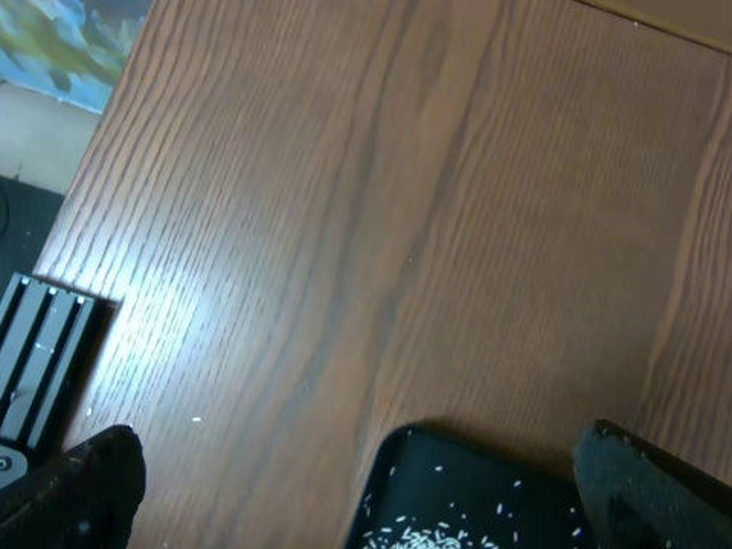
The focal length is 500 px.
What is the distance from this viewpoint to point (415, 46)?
1.126 feet

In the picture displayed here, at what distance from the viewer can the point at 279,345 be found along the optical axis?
0.31 m

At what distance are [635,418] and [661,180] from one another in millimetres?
160

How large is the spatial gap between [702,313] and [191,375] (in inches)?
13.05

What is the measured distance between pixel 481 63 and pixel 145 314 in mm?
279

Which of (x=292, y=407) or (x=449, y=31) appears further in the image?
(x=449, y=31)

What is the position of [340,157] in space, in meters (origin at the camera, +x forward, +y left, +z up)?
(0.330, 0.017, 0.078)

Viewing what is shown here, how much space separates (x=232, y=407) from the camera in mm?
300

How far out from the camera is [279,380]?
307 mm

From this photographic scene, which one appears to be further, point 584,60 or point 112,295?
point 584,60

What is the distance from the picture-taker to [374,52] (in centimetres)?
34.1

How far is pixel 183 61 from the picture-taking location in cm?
32.9

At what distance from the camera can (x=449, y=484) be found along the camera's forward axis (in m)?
0.30

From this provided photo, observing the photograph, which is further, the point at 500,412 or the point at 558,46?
the point at 558,46

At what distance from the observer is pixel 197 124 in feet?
1.06

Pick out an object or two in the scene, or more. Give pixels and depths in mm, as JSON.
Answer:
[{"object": "table", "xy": [476, 182], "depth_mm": 331}, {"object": "black tray", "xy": [389, 473], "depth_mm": 298}]

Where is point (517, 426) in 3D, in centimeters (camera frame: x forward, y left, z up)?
(31.1, -9.5, -9.5)

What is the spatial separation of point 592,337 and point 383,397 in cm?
14.1
